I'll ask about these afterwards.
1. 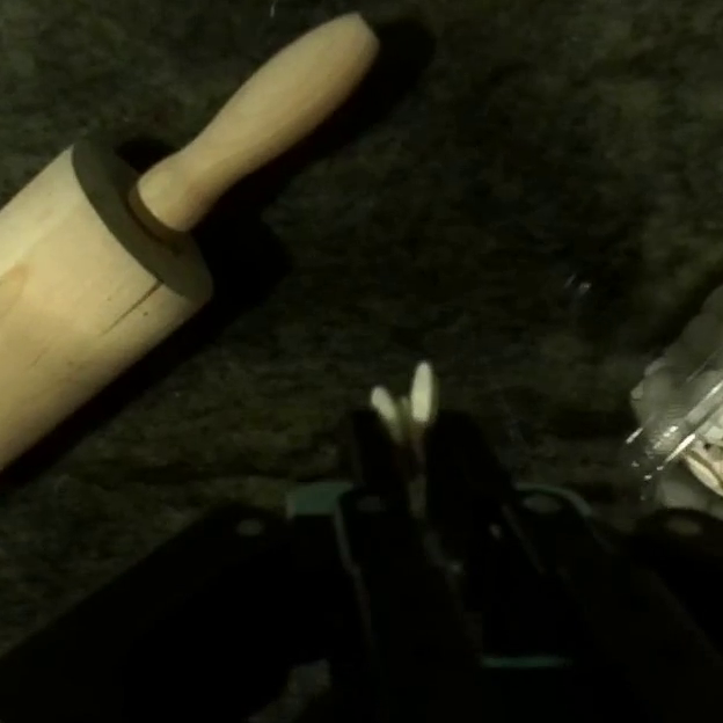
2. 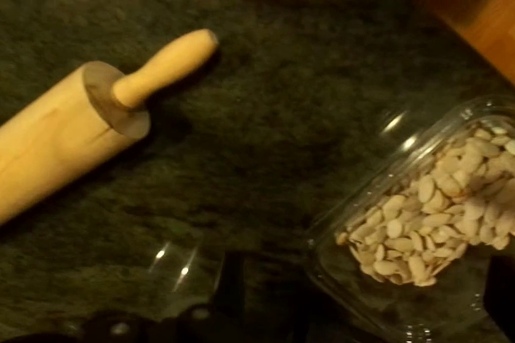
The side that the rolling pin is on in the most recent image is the left.
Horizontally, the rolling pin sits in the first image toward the left.
